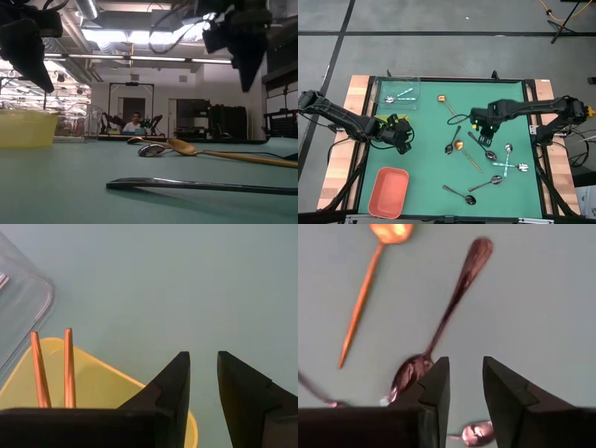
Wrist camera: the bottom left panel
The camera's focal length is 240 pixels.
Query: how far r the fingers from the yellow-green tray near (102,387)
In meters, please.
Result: 0.134 meters
